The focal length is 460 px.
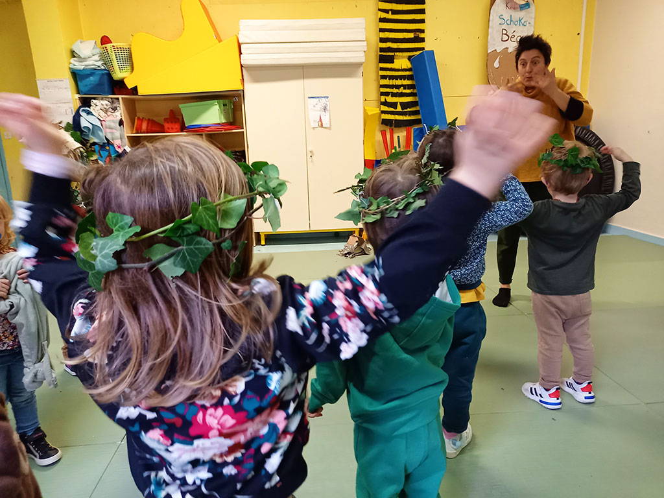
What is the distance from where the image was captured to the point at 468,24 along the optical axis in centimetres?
532

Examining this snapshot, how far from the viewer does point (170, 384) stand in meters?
0.67

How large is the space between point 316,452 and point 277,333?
4.14ft

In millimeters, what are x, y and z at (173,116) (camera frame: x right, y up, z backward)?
(-1759, 1471, -5059)

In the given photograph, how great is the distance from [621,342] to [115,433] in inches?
102

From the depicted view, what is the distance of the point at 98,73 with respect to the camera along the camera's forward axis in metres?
4.68

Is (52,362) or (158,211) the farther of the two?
(52,362)

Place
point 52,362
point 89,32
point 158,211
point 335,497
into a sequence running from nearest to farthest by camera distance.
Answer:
1. point 158,211
2. point 335,497
3. point 52,362
4. point 89,32

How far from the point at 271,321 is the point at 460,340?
3.51 ft

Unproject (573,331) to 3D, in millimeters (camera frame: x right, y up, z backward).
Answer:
(1054, -361, -1989)

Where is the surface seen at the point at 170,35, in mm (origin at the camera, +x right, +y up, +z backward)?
(-1848, 2451, -5230)

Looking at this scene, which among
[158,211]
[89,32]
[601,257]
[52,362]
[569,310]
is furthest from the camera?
[89,32]

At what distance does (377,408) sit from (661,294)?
3067mm

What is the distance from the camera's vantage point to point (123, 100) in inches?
189

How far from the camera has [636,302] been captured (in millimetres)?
3057

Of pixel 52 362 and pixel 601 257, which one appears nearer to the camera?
pixel 52 362

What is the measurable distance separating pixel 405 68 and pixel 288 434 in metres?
5.06

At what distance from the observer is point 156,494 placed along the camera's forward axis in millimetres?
776

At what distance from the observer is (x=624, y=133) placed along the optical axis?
5.00 metres

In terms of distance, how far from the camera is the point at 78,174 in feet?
2.86

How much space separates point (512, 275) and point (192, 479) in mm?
3183

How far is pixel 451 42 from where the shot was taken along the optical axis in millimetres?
5355

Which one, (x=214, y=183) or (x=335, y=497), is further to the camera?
(x=335, y=497)
